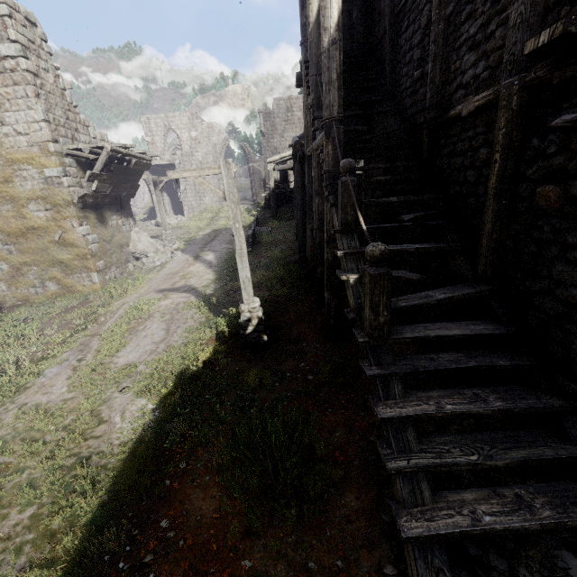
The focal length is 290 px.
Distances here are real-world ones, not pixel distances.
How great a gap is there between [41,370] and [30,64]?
11.7 metres

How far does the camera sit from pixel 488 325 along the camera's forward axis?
165 inches

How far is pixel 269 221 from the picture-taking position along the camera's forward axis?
2561 centimetres

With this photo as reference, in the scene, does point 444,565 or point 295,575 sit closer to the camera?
point 444,565

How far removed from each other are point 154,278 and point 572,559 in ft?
49.9

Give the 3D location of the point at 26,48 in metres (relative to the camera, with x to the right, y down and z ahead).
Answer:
(-10.02, -9.19, 11.04)

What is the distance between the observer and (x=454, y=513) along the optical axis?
301cm

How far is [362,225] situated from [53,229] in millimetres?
14277

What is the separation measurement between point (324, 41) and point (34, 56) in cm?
1292

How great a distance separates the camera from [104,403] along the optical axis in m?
6.31

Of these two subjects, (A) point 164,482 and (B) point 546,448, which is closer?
(B) point 546,448

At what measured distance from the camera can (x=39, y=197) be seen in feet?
40.2

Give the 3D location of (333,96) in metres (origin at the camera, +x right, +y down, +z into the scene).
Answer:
(0.91, -3.92, 5.91)

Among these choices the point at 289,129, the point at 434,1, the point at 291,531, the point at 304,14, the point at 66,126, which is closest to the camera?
the point at 291,531

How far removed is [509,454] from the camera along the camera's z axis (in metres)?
3.26

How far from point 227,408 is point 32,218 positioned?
12997 millimetres

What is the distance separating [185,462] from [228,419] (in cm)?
104

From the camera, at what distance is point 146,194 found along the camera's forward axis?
62312 mm

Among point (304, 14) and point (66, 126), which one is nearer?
point (304, 14)

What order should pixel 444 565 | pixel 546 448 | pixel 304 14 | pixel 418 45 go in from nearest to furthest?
pixel 444 565 < pixel 546 448 < pixel 418 45 < pixel 304 14

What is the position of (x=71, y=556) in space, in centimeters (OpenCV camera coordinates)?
(-278, 344, 370)

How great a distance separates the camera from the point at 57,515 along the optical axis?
4.17m

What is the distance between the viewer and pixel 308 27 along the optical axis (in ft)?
24.7
